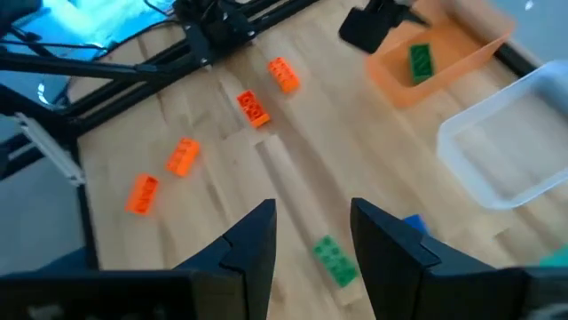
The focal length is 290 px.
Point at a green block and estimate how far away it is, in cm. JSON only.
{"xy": [338, 263], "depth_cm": 39.0}
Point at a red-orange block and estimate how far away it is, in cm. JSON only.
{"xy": [143, 194], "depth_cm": 47.1}
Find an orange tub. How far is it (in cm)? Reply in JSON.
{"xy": [470, 30], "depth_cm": 46.8}
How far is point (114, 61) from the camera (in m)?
0.63
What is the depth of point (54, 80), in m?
0.62
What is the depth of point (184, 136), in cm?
52.3
